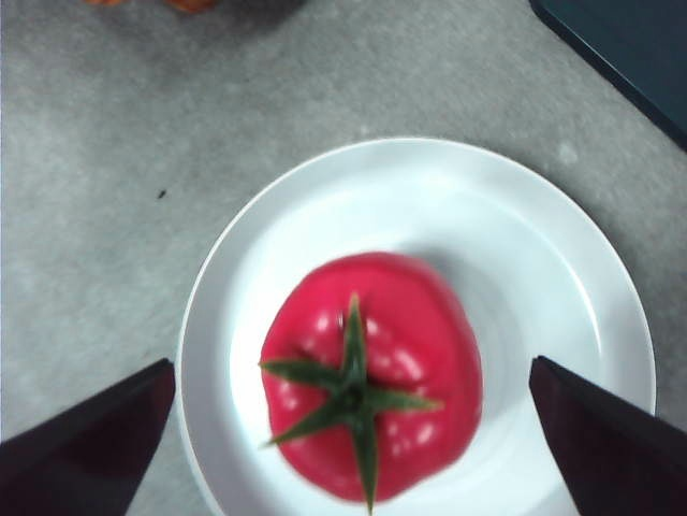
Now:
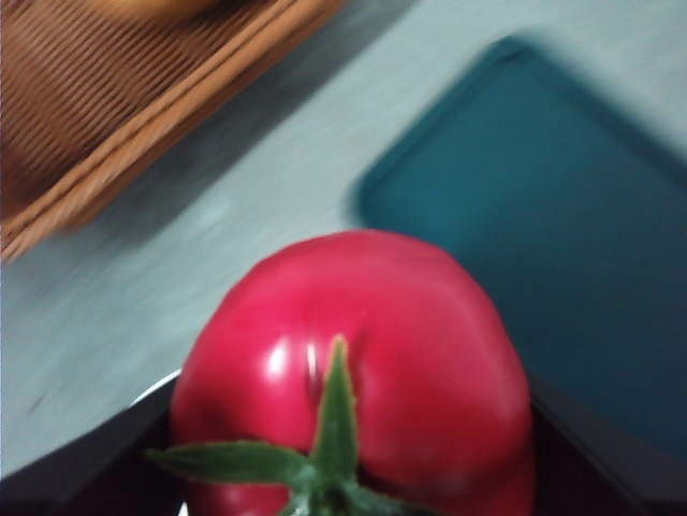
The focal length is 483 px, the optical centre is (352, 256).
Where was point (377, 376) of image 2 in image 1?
moved
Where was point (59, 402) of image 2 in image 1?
[186, 192]
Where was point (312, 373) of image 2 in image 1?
moved
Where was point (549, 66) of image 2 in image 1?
out of view
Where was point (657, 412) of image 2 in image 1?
out of view
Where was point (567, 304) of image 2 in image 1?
out of view
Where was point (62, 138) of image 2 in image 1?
out of view
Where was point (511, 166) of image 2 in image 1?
out of view
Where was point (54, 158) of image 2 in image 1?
out of view
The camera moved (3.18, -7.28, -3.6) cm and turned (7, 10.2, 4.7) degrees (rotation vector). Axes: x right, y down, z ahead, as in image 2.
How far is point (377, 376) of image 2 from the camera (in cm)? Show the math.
Match in image 1: it moved, so can't triangulate
Depth by eye ~ 8.2 cm
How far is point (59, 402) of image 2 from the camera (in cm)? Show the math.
Match in image 1: (186, 192)
Lens distortion: small
Corrected for the turn = (186, 192) rotated by (-7, -10.2, -4.7) degrees = (81, 267)
Parallax in y = 267 - 402 = -135 px
Pixels from centre = 267 - 256 = 11 px
Depth = (focal length * move down - pixels from centre * move ahead) / parallax = (483 * (-7.28) - 11 * (-3.6)) / (-135) = (-3516.24 - (-39.6)) / (-135) = -3476.64 / (-135) = 25.8 cm
